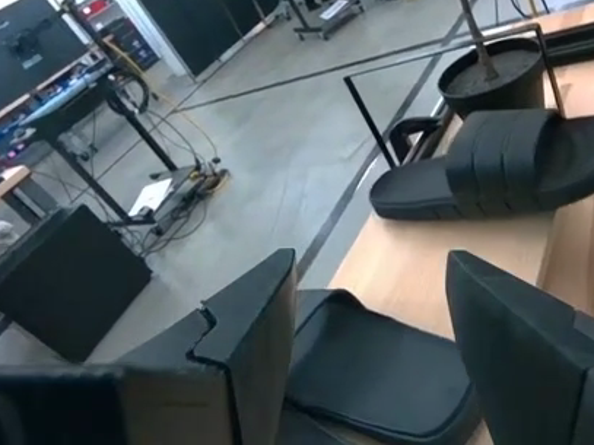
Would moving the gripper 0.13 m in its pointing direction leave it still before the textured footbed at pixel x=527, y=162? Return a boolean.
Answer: true
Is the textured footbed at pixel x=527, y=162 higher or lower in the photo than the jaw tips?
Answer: higher
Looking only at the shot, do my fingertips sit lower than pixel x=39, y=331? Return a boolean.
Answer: false
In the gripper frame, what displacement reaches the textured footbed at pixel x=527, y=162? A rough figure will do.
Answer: right 0.14 m, then down 0.05 m, then forward 0.24 m
